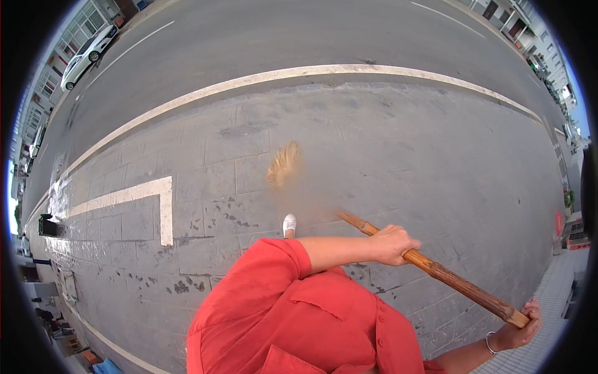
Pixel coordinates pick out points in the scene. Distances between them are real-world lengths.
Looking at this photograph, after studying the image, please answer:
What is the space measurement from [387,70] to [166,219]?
9.394ft

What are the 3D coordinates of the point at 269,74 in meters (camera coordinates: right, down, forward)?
(-0.361, -1.265, 1.772)

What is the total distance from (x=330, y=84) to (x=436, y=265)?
1900 millimetres

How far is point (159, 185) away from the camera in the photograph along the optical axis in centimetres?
148.8

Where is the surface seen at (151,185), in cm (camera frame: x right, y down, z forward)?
(-150.7, -6.6, 148.9)

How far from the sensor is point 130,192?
1502 mm

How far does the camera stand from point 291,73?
1770 mm

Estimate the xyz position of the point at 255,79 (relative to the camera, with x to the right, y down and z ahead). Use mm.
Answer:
(-507, -1204, 1760)

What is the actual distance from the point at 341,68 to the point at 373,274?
2.078 meters

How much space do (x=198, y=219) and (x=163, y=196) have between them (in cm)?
49.0

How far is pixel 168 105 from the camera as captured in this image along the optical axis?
174.4 cm

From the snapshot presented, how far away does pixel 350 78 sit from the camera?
5.773 ft

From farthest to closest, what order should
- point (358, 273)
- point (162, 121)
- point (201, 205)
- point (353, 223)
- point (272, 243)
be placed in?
point (162, 121) > point (201, 205) > point (358, 273) > point (353, 223) > point (272, 243)

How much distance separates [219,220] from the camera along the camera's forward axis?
1405 millimetres

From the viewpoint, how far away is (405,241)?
33.8 cm

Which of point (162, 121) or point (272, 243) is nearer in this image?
point (272, 243)

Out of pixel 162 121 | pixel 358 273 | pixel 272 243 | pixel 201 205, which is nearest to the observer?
pixel 272 243

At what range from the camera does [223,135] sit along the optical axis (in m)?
1.563

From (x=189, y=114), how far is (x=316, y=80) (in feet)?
4.665

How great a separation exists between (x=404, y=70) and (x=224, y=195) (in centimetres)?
251.4

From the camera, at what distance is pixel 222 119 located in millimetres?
1651

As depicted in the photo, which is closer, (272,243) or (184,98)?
(272,243)
